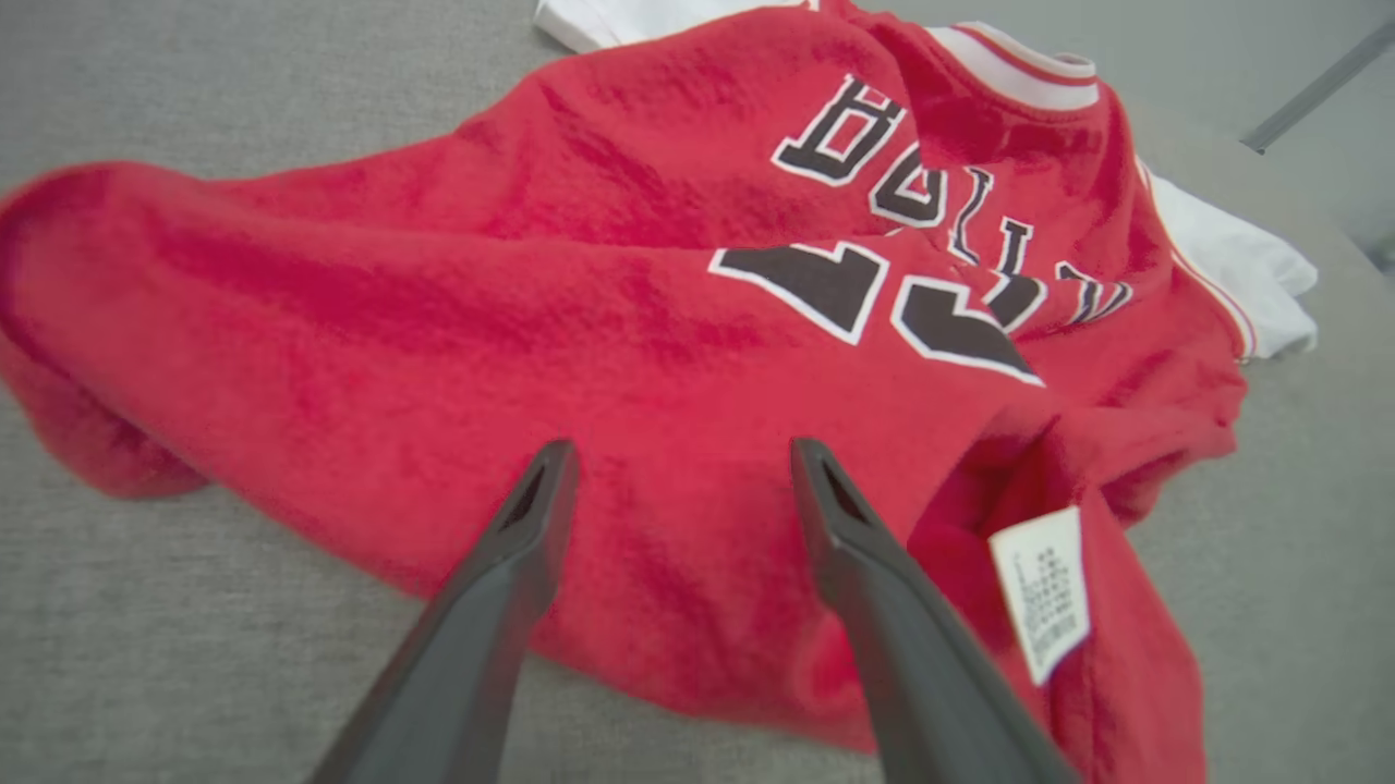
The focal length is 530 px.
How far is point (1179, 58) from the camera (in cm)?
74.8
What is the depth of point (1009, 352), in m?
0.134
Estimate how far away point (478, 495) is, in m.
0.113
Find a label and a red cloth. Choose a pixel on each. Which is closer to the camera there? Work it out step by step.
Label: at (1041, 595), depth ≈ 10.1 cm
Red cloth: at (653, 271), depth ≈ 12.9 cm
Compare the depths: 10.1 < 12.9
Closer to the camera: label
